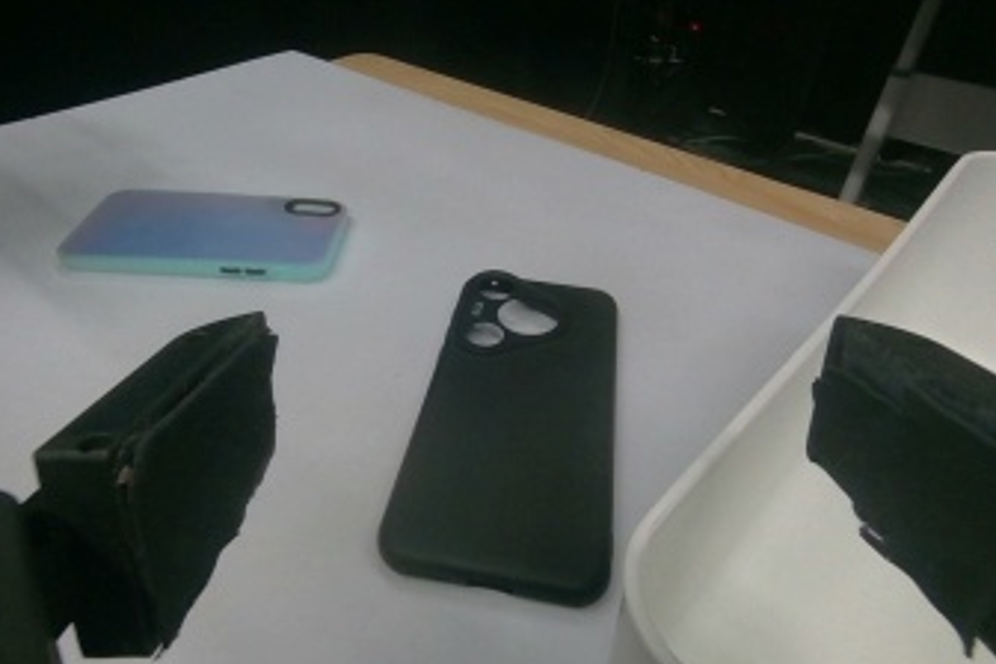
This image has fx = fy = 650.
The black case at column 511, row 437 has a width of 3 in.
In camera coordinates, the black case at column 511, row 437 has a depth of 10 in.
